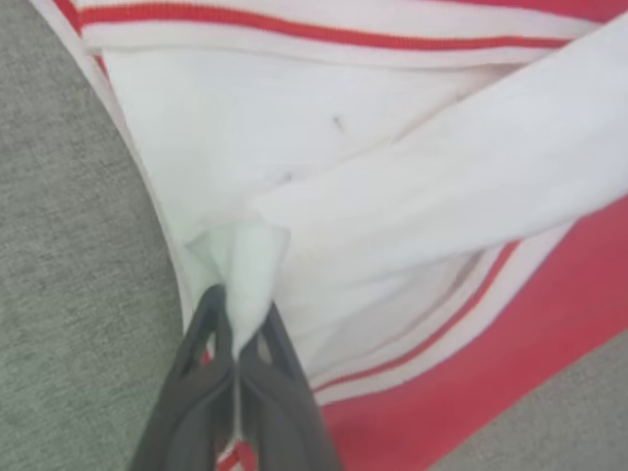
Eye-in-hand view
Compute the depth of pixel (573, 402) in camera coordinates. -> Its depth is about 16.0 centimeters.
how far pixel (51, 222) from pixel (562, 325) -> ~14.5 centimeters
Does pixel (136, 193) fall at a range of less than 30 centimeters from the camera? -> Yes
